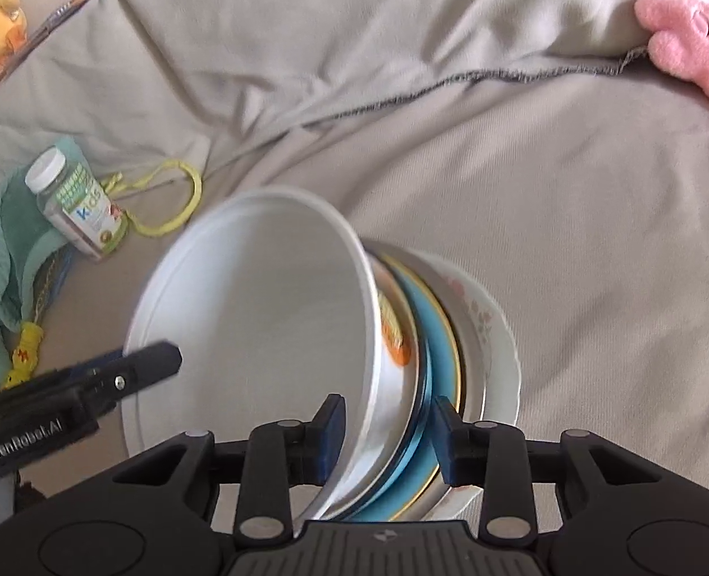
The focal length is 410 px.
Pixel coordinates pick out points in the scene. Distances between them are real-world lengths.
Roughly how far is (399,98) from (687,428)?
0.398 meters

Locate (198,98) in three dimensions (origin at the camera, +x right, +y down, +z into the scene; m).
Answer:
(-0.209, -0.250, 0.487)

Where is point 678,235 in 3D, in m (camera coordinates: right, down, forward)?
(0.235, -0.042, 0.238)

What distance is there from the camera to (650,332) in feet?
0.718

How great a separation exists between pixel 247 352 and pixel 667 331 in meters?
0.250

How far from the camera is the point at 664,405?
0.195 metres

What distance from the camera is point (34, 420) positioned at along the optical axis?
116mm

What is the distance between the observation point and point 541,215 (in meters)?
0.287

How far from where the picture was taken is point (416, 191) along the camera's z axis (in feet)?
1.102

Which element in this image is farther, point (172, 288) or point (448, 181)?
point (448, 181)

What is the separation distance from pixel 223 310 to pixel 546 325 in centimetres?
19.4

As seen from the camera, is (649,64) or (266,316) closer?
(266,316)

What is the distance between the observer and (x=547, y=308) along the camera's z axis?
0.832ft

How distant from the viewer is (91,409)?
0.140 meters

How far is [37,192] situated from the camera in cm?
38.7

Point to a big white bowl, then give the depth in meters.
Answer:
(268, 309), 0.173 meters

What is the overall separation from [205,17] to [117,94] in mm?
181

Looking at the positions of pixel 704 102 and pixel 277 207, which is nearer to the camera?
pixel 277 207

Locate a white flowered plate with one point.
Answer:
(486, 331)
